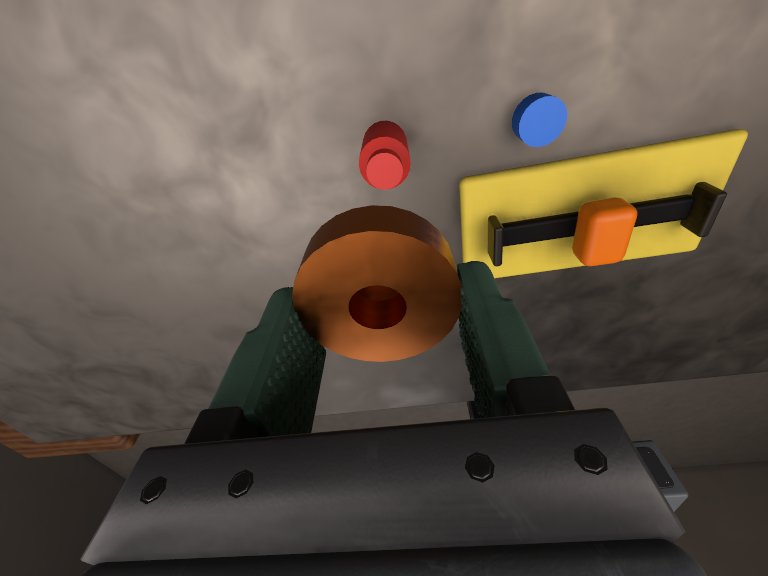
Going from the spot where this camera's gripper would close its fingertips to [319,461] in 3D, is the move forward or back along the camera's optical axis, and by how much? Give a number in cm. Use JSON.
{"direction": "back", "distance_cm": 6.9}

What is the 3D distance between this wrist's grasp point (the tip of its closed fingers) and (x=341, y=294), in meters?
0.027

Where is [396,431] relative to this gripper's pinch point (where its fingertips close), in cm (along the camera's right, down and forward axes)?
(0.2, 1.8, -6.7)

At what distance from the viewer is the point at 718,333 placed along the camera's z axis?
400mm

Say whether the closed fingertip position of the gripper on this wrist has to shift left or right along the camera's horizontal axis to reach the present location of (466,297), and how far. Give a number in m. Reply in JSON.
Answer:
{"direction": "right", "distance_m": 0.025}

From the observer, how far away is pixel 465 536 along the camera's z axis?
1.93 inches

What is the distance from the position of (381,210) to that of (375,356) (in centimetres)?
5.6

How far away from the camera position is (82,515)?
213.9cm

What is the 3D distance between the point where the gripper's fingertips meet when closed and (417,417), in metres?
1.957

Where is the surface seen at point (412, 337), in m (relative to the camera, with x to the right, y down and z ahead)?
(0.011, 0.018, 0.123)

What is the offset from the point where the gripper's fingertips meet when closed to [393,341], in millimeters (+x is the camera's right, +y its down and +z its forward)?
(3, 10, -7)

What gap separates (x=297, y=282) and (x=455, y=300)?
2.08 inches

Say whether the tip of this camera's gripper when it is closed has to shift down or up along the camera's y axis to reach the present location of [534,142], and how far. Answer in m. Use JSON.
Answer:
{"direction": "up", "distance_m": 0.120}

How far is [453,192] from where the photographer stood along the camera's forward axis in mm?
294

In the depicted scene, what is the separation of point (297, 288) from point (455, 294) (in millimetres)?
52

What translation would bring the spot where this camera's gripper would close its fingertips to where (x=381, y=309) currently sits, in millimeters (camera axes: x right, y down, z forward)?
(-1, -1, -3)

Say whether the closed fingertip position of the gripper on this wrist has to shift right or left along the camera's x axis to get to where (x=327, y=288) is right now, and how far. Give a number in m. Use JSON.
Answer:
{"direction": "left", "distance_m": 0.019}

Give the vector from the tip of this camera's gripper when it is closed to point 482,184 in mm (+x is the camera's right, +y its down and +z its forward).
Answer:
(82, -96, 146)

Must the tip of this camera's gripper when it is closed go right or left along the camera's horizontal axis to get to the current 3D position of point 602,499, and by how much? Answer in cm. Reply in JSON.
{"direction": "right", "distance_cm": 3.2}

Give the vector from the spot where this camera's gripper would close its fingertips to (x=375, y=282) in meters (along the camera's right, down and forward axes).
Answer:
(-0.003, -0.012, -0.024)
